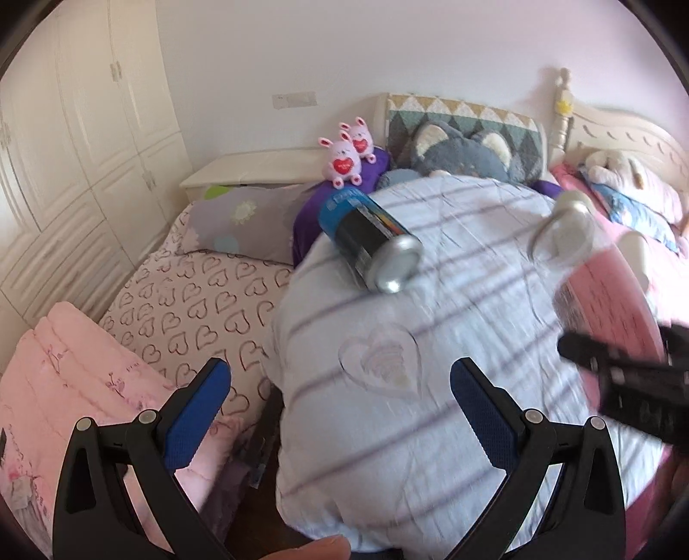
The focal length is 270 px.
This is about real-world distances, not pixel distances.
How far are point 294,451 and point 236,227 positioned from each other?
37.28 inches

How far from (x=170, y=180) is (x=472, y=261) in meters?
1.96

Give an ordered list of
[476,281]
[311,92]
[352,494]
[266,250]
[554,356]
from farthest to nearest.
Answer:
[311,92] > [266,250] > [476,281] > [554,356] > [352,494]

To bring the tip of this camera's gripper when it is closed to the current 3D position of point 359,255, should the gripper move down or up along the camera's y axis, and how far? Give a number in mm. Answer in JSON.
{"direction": "up", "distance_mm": 60}

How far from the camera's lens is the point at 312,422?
7.26 inches

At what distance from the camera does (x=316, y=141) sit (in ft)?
4.30

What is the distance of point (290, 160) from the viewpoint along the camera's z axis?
1.26m

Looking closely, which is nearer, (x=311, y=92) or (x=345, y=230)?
(x=345, y=230)

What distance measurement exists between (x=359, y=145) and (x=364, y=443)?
897mm

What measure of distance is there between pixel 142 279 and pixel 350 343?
1.21 metres

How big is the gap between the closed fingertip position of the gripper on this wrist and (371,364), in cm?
8.4

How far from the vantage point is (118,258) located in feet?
4.04

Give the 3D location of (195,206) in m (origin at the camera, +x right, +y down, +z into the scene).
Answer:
(-0.690, -0.372, 1.111)

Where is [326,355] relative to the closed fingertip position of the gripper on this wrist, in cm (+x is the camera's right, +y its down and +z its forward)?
(-1.0, 2.5, 8.4)

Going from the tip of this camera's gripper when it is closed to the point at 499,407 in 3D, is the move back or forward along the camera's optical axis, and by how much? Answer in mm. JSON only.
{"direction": "back", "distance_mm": 61}

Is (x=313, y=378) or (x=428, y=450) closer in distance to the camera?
(x=428, y=450)

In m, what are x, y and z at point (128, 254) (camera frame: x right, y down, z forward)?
(-1.356, -0.183, 1.309)

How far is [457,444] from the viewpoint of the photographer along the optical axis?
0.15 m

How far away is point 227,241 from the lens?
101.1 centimetres

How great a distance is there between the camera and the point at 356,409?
0.593 ft

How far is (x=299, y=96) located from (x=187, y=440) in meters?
1.50

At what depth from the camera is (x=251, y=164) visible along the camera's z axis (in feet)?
4.29

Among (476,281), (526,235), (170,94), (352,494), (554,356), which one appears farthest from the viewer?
(170,94)

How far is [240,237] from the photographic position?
986mm

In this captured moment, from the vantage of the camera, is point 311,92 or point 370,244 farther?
point 311,92

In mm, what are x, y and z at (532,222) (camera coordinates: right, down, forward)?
(305, -96, 329)

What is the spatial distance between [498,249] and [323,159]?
3.705 ft
